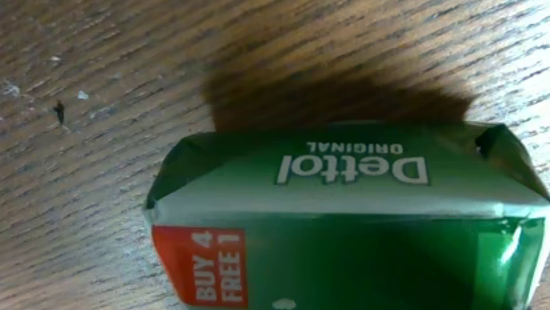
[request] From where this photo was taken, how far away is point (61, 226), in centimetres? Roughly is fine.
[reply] Depth: 10 centimetres.
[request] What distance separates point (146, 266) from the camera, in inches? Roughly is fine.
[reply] Around 4 inches.
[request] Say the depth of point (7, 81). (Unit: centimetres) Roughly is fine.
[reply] Close to 8 centimetres.
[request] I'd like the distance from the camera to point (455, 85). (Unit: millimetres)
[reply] Estimated at 70 millimetres.
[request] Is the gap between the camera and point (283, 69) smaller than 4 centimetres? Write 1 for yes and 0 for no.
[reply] 0
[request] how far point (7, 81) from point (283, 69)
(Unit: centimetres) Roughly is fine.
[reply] Estimated: 5 centimetres.
